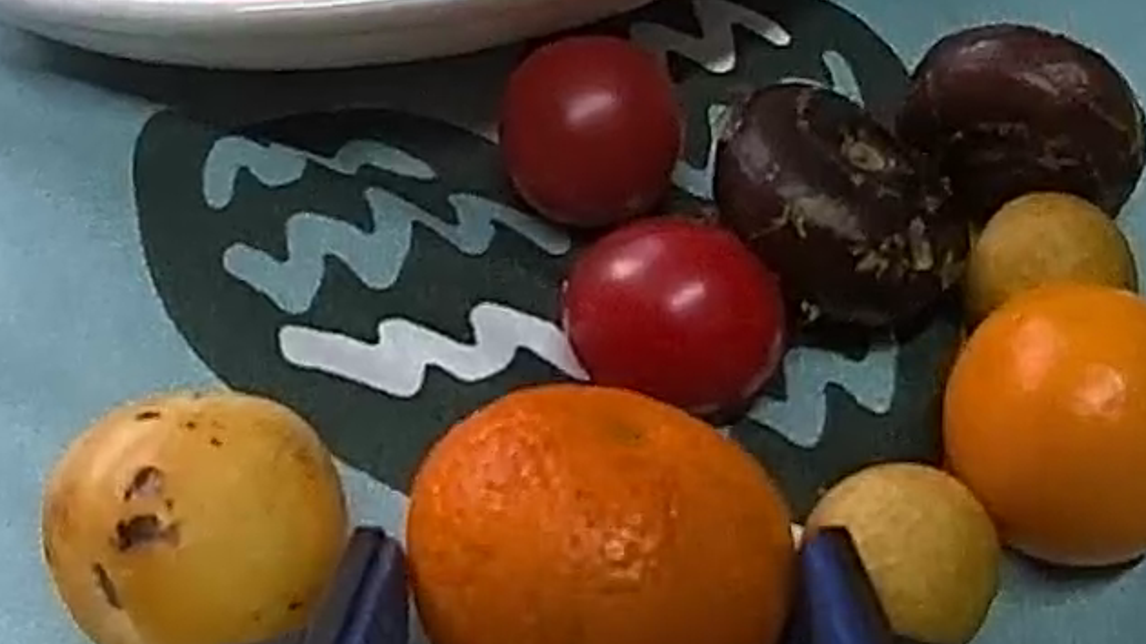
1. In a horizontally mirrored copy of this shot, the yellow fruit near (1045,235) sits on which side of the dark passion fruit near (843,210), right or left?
Left.
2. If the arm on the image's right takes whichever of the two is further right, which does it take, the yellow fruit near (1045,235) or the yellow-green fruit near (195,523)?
The yellow fruit.
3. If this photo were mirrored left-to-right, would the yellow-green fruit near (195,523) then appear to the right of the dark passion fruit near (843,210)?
Yes.
